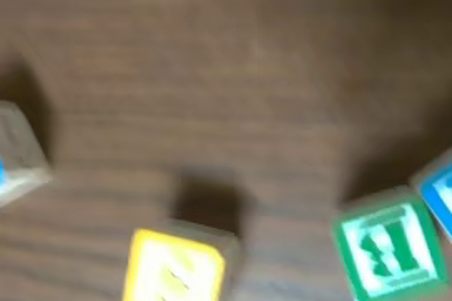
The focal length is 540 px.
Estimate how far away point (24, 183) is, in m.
0.20
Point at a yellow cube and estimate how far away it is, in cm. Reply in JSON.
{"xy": [181, 255], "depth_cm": 17.9}
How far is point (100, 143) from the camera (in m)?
0.21
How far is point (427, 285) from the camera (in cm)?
16.9
